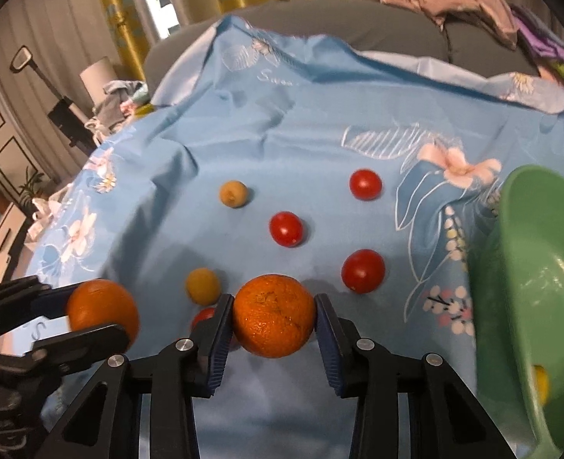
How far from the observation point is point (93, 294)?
89mm

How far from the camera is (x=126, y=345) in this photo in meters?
0.088

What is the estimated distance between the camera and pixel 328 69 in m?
0.382

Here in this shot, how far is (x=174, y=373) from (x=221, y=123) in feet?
0.997

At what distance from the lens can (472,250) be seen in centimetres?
12.1

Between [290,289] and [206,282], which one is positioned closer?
[290,289]

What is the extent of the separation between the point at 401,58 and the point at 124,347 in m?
0.557

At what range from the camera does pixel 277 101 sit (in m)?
0.329

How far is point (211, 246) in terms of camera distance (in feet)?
0.663

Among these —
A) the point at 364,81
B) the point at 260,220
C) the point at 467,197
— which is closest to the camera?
the point at 467,197

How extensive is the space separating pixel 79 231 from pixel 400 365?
1.282 feet

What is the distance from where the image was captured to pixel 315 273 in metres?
0.170

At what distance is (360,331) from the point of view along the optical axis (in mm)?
136

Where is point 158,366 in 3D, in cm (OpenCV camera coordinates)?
(-4.0, 4.4, 6.0)

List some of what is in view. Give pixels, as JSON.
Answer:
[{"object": "yellow fruit", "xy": [540, 382]}, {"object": "green bowl", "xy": [527, 282]}, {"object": "floor lamp", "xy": [98, 77]}]

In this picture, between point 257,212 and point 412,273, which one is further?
point 257,212

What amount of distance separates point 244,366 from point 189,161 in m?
0.232

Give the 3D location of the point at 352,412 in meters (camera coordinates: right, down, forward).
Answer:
(0.042, 0.104, 0.102)
